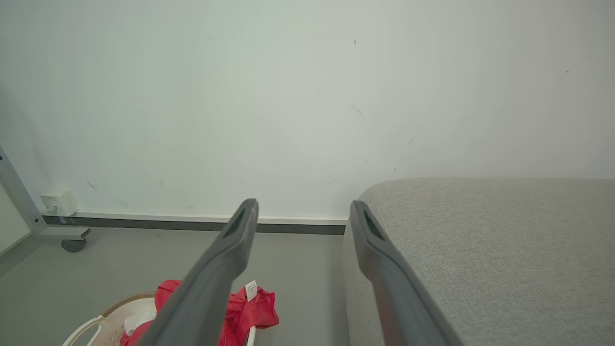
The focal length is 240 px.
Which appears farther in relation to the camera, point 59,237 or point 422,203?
point 59,237

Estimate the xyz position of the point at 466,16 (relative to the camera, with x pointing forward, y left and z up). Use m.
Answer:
(0.509, -0.369, 0.400)

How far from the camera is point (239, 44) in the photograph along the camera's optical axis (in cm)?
57.6

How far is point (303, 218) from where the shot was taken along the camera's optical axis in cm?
81.4

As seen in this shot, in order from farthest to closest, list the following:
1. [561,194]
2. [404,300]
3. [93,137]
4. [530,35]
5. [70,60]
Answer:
[93,137] > [70,60] > [530,35] > [561,194] > [404,300]

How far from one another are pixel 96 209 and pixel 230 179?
556 mm

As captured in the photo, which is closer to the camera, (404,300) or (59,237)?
(404,300)

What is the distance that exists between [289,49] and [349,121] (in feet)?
0.774

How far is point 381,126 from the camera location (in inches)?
25.45

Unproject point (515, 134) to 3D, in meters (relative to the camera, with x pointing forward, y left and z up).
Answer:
(0.625, -0.584, 0.158)

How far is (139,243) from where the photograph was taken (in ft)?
2.665

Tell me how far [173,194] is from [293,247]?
1.472 ft

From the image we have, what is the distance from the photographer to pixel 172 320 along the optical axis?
0.189 feet

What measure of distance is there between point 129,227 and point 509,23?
1.307 meters

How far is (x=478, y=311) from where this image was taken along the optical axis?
21.8 centimetres

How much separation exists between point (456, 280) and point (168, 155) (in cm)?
79.5

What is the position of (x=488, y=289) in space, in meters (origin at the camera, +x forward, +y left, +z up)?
(0.231, -0.187, -0.100)

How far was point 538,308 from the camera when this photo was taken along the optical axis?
8.00 inches

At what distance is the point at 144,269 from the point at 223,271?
2.678 feet

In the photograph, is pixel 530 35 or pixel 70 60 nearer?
pixel 530 35

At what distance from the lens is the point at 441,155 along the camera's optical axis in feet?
2.210

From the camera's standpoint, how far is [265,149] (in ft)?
2.307

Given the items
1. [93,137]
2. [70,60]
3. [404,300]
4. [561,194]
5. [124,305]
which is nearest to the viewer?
[404,300]
